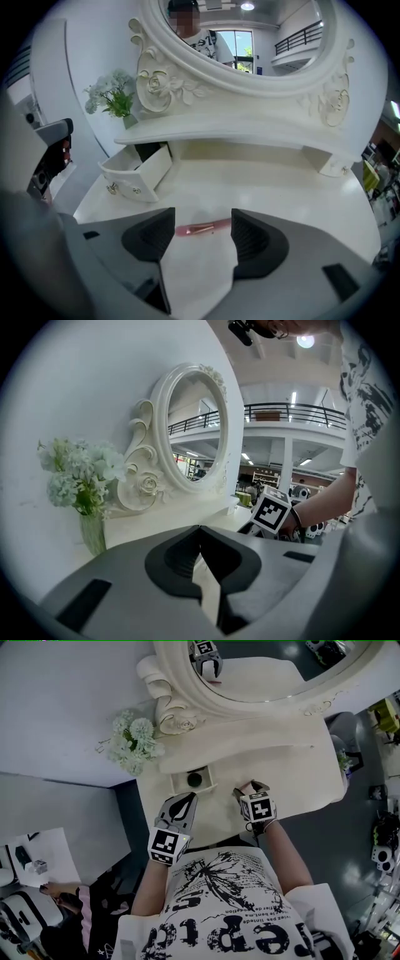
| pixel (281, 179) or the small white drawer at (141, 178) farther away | pixel (281, 179) |
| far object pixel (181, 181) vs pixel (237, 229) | pixel (181, 181) |
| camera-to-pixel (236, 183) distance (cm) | 17.5 |
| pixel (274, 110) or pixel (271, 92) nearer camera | pixel (271, 92) |
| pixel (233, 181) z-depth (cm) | 17.9 |
